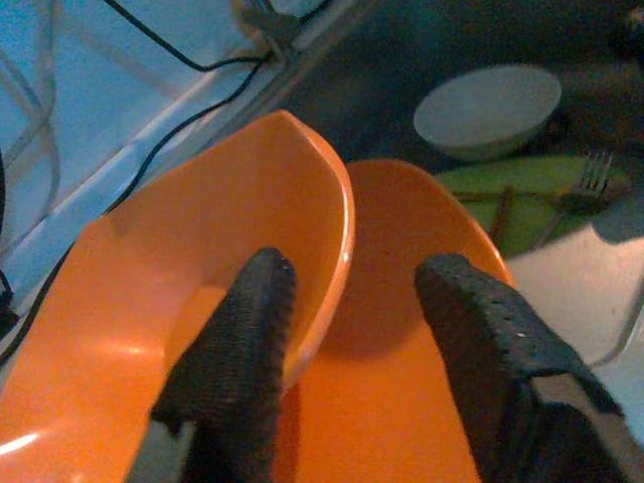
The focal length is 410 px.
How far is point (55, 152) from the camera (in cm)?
40.2
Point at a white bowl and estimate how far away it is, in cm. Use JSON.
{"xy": [486, 113], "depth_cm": 47.1}
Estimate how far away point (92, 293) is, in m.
0.243
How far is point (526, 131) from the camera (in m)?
0.420
